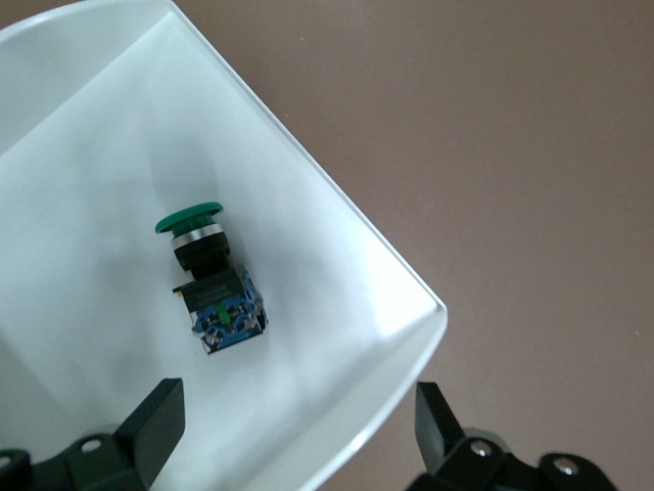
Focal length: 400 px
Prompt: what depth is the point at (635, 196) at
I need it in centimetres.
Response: 32.3cm

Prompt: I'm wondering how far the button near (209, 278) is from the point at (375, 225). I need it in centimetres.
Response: 15.3cm

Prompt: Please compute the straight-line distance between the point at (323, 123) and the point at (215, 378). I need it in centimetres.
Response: 20.9cm

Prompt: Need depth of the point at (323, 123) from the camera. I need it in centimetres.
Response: 32.1cm

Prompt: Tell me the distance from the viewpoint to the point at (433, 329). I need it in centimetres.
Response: 24.4cm

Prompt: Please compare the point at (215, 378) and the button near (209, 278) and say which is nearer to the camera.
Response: the button near (209, 278)

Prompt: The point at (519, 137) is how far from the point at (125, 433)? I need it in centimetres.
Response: 33.2cm

